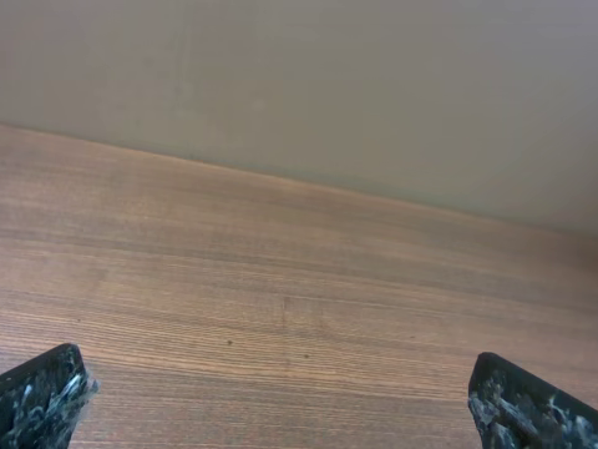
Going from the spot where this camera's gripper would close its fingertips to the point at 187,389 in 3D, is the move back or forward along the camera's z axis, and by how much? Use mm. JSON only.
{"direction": "forward", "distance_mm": 181}

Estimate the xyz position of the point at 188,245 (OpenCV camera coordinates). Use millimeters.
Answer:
(-116, 22, 419)

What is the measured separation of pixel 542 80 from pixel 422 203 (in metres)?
0.248

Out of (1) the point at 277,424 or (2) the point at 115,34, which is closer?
(1) the point at 277,424

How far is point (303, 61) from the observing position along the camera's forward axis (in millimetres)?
559

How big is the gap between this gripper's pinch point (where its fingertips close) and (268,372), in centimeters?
22.8

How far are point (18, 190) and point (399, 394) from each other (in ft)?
1.416

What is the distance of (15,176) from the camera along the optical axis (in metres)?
0.444

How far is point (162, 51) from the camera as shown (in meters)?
0.533

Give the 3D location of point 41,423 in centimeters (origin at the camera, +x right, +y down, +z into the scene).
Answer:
(-5.1, 4.0, 7.8)

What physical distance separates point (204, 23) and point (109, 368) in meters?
0.439

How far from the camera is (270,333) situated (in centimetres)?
34.3

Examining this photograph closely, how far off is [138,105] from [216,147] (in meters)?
0.123

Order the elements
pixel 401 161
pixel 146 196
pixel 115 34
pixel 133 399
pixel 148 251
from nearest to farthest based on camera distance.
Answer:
pixel 133 399
pixel 148 251
pixel 146 196
pixel 115 34
pixel 401 161

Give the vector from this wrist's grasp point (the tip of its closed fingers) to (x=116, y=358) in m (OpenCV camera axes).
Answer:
(-0.126, 0.062, 0.187)

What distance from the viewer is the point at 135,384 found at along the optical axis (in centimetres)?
26.9

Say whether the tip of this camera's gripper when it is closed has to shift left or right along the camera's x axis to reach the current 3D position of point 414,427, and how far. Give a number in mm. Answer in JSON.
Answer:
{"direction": "right", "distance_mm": 90}

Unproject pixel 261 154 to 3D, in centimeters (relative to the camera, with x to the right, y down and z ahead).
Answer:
(-5.9, -10.8, 62.1)

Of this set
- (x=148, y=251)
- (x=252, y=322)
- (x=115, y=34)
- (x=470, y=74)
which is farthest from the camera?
(x=470, y=74)

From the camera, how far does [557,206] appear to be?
72.3 centimetres

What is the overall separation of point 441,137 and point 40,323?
0.577 metres

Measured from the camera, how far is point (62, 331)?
28.9cm

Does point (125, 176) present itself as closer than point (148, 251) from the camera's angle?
No

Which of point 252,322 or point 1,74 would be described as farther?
point 1,74

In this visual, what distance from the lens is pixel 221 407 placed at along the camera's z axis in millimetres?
272

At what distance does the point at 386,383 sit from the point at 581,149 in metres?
0.574

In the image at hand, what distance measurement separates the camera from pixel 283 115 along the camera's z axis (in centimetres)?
59.4
